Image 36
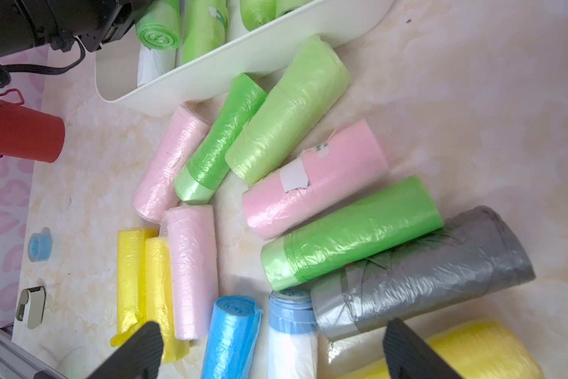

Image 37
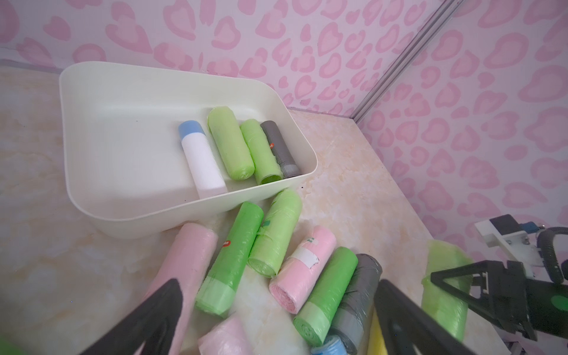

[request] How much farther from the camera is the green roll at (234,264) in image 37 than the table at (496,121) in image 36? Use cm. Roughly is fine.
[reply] 6 cm.
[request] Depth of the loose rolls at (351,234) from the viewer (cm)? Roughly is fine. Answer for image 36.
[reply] 20 cm.
